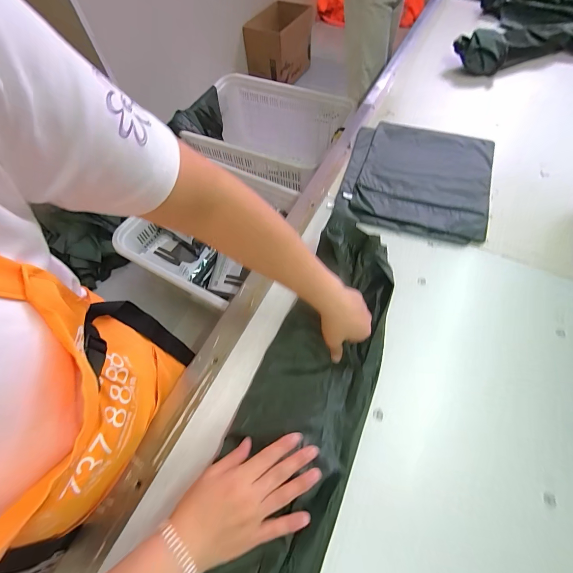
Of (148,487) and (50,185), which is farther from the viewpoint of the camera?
(148,487)

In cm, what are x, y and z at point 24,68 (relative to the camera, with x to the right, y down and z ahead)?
(-12.9, -10.7, 14.4)

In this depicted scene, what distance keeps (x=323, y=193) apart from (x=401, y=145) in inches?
9.53

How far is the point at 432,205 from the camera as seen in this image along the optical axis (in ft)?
1.977

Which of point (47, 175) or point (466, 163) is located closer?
point (47, 175)

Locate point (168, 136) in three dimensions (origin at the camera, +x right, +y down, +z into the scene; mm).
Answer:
(-98, -126, 245)

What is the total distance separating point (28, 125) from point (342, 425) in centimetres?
42.4

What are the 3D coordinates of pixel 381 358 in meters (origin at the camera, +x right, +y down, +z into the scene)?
(0.142, 0.107, 0.439)

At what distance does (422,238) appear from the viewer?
0.564m

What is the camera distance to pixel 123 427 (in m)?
0.335

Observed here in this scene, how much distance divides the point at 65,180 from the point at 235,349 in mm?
338

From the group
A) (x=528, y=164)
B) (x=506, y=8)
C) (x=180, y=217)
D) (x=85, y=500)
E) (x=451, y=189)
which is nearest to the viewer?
(x=180, y=217)

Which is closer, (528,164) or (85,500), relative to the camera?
(85,500)

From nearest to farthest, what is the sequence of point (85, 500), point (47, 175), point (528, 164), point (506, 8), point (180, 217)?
point (47, 175)
point (180, 217)
point (85, 500)
point (528, 164)
point (506, 8)

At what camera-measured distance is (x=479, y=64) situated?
81.9 cm

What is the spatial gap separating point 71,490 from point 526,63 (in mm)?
1363

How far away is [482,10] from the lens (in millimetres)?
1022

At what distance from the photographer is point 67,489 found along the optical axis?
0.940 feet

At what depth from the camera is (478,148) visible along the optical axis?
2.218 ft

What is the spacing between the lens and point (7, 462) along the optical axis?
7.06 inches

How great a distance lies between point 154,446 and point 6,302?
0.326 metres

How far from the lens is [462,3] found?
1080 mm
